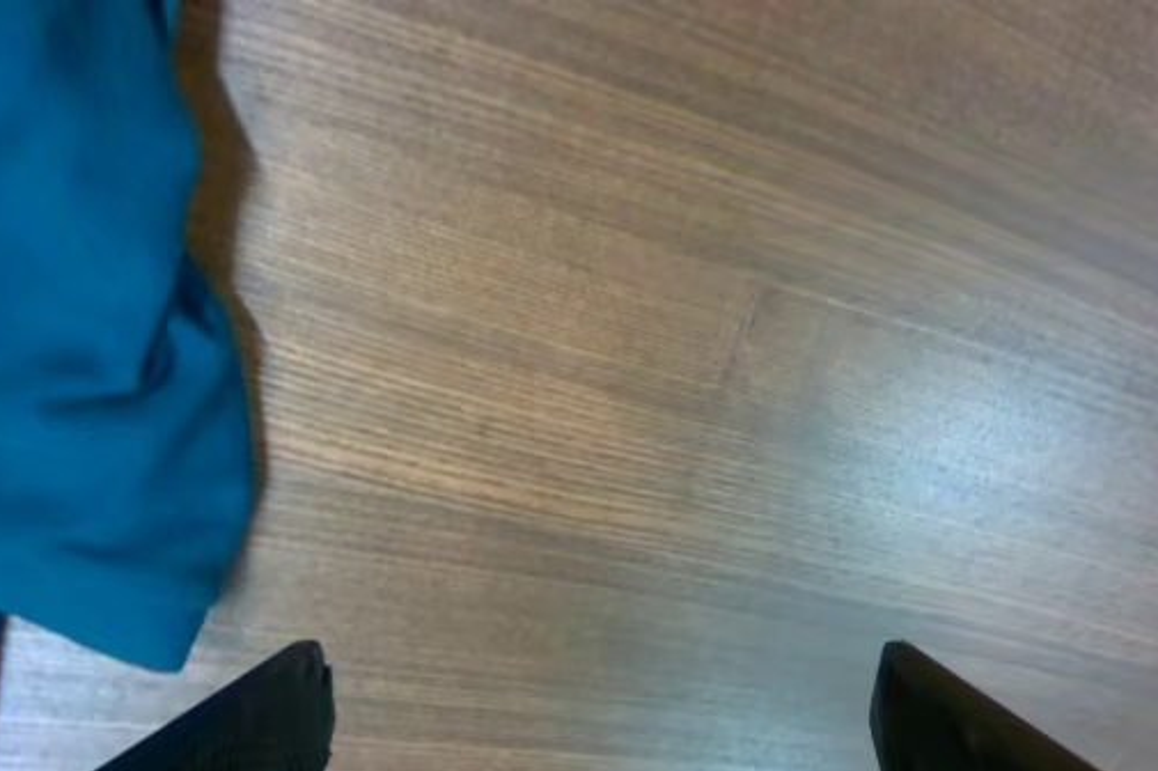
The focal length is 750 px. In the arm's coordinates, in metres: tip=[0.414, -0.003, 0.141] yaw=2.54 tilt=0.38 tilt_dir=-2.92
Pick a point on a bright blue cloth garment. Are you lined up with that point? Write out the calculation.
Bright blue cloth garment: at (65, 480)
Where the gripper would land: (482, 433)
Gap right in the image ≈ -0.107 m
Gap up in the image ≈ -0.002 m
Image right, in the arm's axes = (cos(yaw), sin(yaw)) = (cos(2.54), sin(2.54)) = (-0.824, 0.566)
Image up, in the arm's axes = (-sin(yaw), cos(yaw)) = (-0.566, -0.824)
Move = gap right * image right + gap up * image up = -0.107 * (-0.824, 0.566) + (-0.002) * (-0.566, -0.824) = (0.089, -0.059) m
Goal = tip + move = (0.414, -0.003) + (0.089, -0.059) = (0.503, -0.062) m
Length of the move = sqrt(0.089^2 + (-0.059)^2) = 0.107 m
Lined up (within 0.02 m)? 0.107 >= 0.02, so no
